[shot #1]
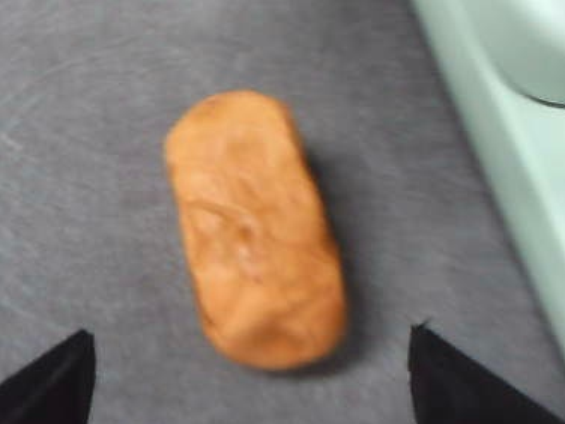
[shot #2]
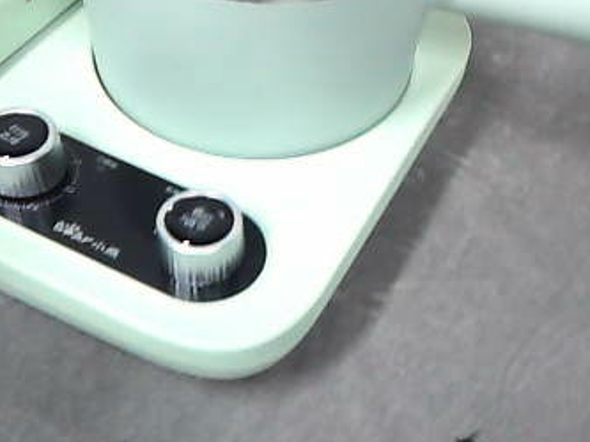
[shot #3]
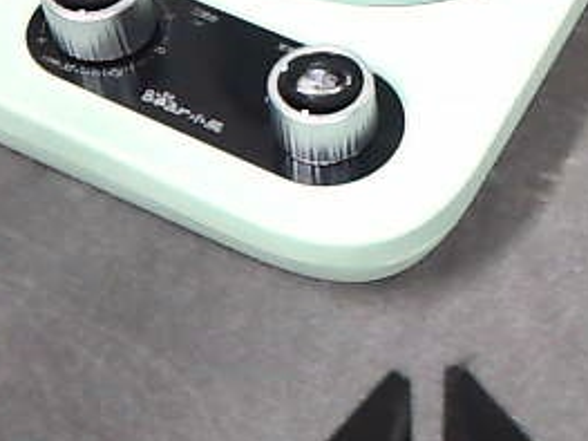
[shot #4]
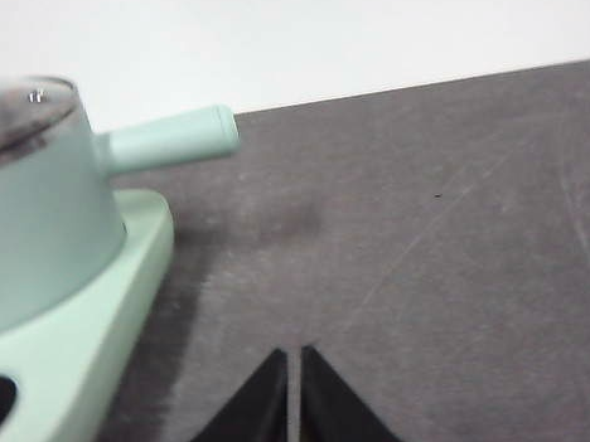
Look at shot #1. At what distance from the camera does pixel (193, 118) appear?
Approx. 0.224 metres.
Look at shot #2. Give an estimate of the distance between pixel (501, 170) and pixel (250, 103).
Approx. 0.170 metres.
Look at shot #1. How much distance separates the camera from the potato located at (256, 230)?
Approx. 0.208 metres.
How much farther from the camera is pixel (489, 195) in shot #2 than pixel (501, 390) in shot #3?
0.096 metres.
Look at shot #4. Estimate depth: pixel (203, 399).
Approx. 0.303 metres.
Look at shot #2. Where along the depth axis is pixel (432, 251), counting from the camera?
Approx. 0.396 metres.
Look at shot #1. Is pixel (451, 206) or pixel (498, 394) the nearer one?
Pixel (498, 394).
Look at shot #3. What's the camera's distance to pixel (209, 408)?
Approx. 0.333 metres.
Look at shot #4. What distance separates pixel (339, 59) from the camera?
Approx. 0.699 metres.
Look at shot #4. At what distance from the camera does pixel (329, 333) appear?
Approx. 0.334 metres.
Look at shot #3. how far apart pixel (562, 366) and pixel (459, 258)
Approx. 0.053 metres.
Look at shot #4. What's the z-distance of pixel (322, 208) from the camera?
Approx. 0.471 metres.
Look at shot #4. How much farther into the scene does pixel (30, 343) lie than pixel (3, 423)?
Approx. 0.046 metres.
